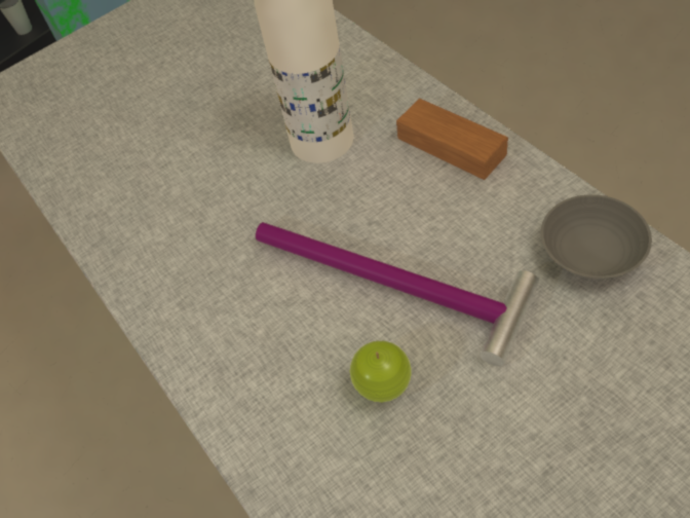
Question: need distance pixel (432, 125) to the hammer seen at (421, 287)
Answer in a sentence.
Answer: The direct distance between pixel (432, 125) and the hammer seen at (421, 287) works out to 0.240m.

Question: Along the viewing direction, how far away is the hammer seen at (421, 287)? Answer in a sentence.
Answer: The scene depth at the hammer seen at (421, 287) is 0.836m.

Question: The bowl seen at (596, 236) to pixel (545, 296), how far? Answer in a sentence.
Answer: A straight line from the bowl seen at (596, 236) to pixel (545, 296) would be 0.100m long.

Question: what depth is the block seen at (452, 138) at
Answer in a sentence.
Answer: The block seen at (452, 138) lies at roughly 0.945m from the camera.

Question: Need depth of the bowl seen at (596, 236) from the camera. Answer in a sentence.
Answer: The scene depth at the bowl seen at (596, 236) is 0.871m.

Question: Give the depth of pixel (589, 437) relative to the camera. Answer in a sentence.
Answer: Pixel (589, 437) lies at roughly 0.740m from the camera.

Question: From this vantage point, how far off is pixel (432, 125)? Answer in a sentence.
Answer: Judging by eye, pixel (432, 125) is 0.962m from the camera.

Question: Less than 0.3m from the camera: is that where pixel (545, 296) is? (Y/N)
Answer: N.

